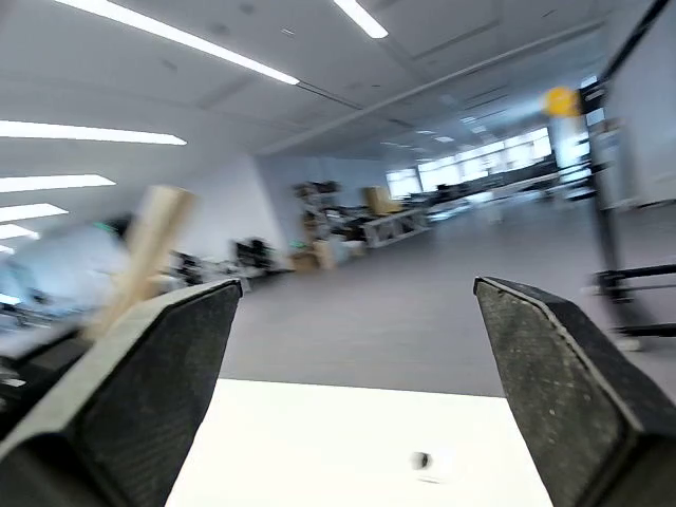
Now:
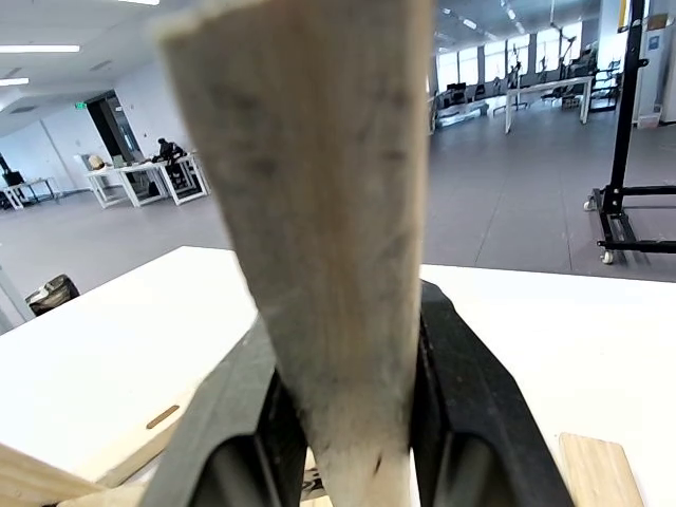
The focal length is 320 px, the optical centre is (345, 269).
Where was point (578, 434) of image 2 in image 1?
out of view
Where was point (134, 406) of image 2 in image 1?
out of view
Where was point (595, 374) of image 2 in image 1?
out of view
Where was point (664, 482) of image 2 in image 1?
out of view
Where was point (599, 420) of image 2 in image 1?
out of view
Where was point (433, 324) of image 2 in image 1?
on the gripper
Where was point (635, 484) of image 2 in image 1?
out of view
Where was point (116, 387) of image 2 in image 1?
out of view
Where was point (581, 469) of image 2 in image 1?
out of view
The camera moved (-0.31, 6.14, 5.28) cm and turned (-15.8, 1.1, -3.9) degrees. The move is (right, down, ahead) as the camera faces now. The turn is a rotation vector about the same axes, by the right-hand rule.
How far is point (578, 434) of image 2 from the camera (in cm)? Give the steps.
Same point in image 1: out of view, so can't triangulate
Depth ≈ 22.3 cm
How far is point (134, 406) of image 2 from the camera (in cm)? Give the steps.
Same point in image 1: out of view, so can't triangulate
Depth ≈ 35.9 cm
